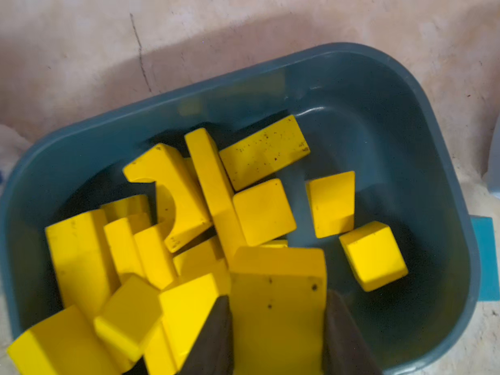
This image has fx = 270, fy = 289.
To drag a selection box from the center of the sorted yellow blocks to the center of the yellow bar in top-origin pixel coordinates, would the y displacement be positive or negative?
positive
To crop the sorted yellow blocks out of the photo while keeping the yellow bar, which edge should you trim from: top or bottom?
top
